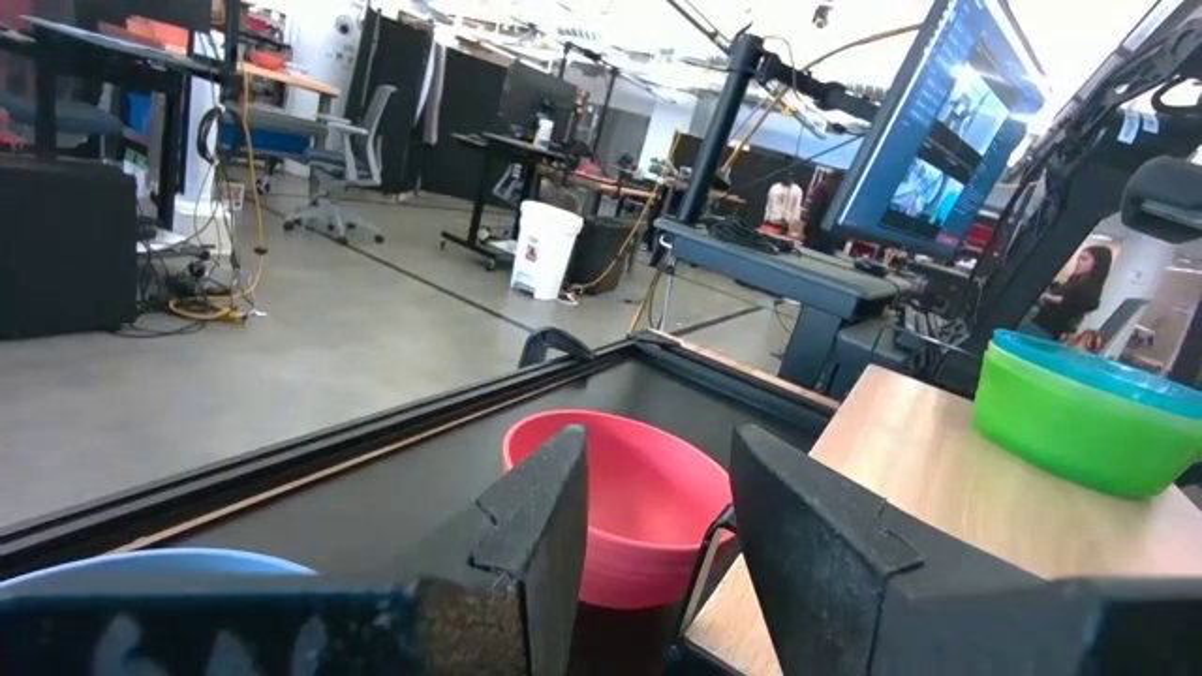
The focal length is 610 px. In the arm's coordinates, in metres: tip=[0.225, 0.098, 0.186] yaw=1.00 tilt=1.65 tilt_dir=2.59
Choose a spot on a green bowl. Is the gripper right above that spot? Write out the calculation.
Green bowl: at (1109, 442)
Spot straight below the gripper: below the picture
Error right in the picture ~ 0.277 m
Error up in the picture ~ 0.199 m
Picture right, in the arm's axes = (cos(yaw), sin(yaw)) = (cos(1.00), sin(1.00)) = (0.540, 0.841)
Picture up, in the arm's axes = (-sin(yaw), cos(yaw)) = (-0.841, 0.540)
Move = error right * picture right + error up * picture up = 0.277 * (0.540, 0.841) + 0.199 * (-0.841, 0.540) = (-0.018, 0.340) m
New position = tip + move = (0.225, 0.098) + (-0.018, 0.340) = (0.207, 0.438) m
Length of the move = sqrt((-0.018)**2 + 0.340**2) = 0.340 m
Lined up (within 0.02 m)? 0.340 >= 0.02, so no
